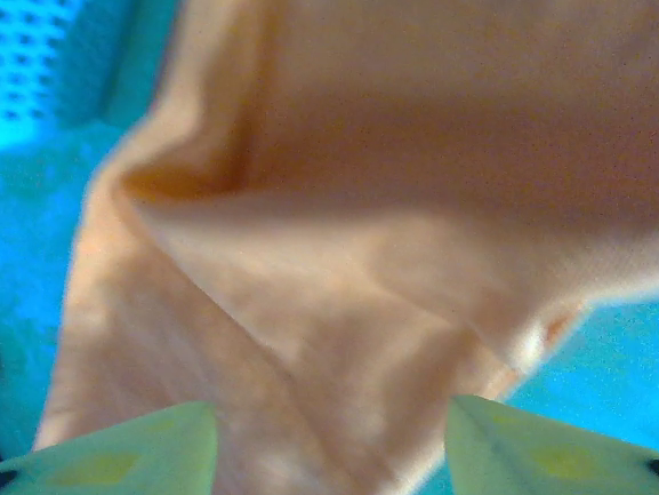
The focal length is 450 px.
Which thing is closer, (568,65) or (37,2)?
(568,65)

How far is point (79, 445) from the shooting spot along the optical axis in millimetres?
71

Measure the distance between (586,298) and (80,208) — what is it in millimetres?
321

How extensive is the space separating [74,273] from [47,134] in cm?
9.0

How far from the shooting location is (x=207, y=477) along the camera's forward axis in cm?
8.7

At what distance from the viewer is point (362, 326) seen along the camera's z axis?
0.201 m

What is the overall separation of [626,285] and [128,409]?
329mm

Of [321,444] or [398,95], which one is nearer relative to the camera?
[398,95]

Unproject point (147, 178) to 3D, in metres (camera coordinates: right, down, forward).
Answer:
(-0.095, -0.036, 0.231)

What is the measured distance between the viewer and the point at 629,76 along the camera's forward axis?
132 millimetres

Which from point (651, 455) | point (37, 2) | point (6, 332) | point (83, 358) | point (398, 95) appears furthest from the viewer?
point (6, 332)

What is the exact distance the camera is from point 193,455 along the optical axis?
78 millimetres

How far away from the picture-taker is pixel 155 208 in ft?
0.742

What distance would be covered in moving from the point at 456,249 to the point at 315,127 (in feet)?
0.268

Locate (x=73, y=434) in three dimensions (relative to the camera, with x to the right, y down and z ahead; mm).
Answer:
(-214, 157, 366)

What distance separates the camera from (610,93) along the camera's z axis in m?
0.136

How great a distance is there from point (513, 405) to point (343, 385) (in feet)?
0.253

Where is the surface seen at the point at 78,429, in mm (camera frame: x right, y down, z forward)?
(-208, 150, 361)

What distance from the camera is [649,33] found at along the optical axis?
128 mm

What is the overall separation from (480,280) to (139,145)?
177 millimetres

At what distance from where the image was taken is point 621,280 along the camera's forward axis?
0.448 feet

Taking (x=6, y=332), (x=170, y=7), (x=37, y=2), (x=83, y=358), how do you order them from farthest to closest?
(x=6, y=332), (x=83, y=358), (x=170, y=7), (x=37, y=2)

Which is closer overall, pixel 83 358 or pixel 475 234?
pixel 475 234
